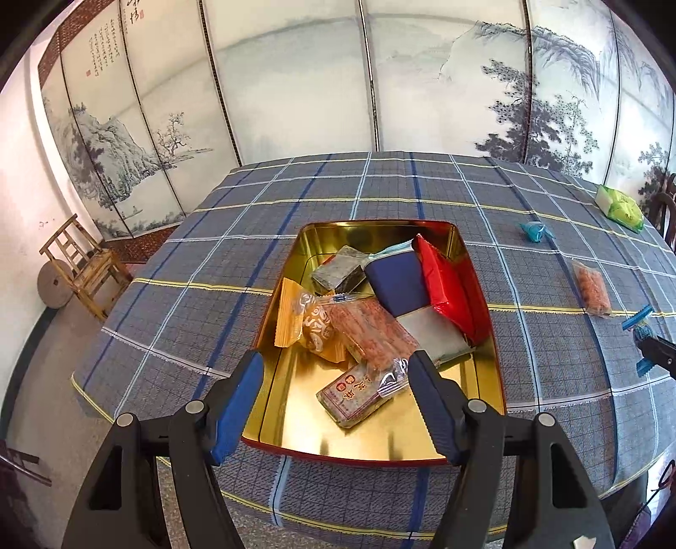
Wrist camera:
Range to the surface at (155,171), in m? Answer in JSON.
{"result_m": 0.950}
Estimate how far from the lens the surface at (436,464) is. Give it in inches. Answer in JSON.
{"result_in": 4.6}
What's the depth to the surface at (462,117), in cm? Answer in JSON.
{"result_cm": 58.9}
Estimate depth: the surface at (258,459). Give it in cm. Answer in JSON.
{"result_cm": 16.7}
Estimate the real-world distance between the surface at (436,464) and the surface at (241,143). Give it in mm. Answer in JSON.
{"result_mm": 991}
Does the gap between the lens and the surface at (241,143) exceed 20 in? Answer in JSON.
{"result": true}
